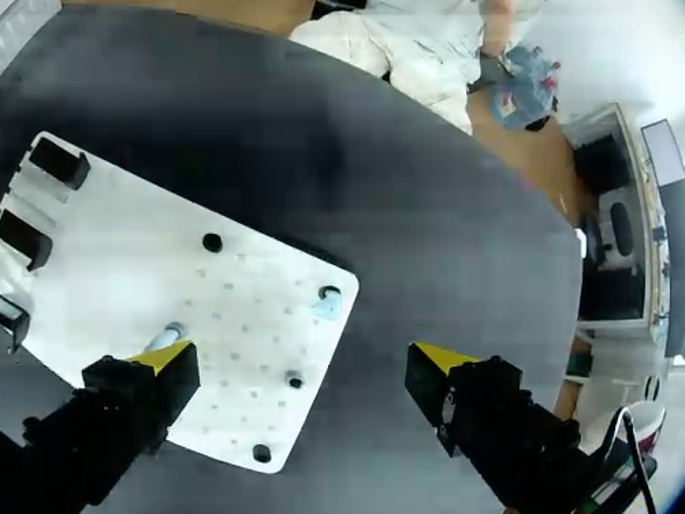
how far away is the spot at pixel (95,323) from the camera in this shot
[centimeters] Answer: 13.4
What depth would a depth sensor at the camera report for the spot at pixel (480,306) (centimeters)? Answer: 24.6
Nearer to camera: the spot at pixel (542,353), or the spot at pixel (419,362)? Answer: spot at pixel (419,362)
